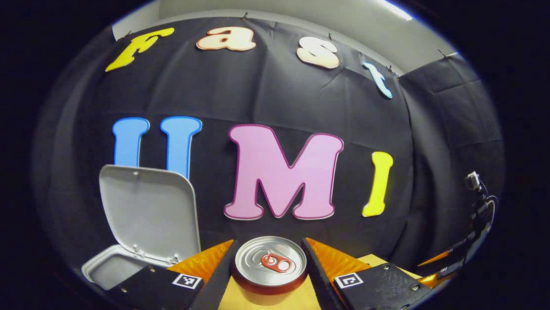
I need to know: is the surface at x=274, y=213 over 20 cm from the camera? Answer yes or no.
yes
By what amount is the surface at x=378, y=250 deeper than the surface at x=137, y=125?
approximately 20.4 cm
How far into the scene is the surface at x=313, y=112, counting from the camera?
approximately 49.4 cm
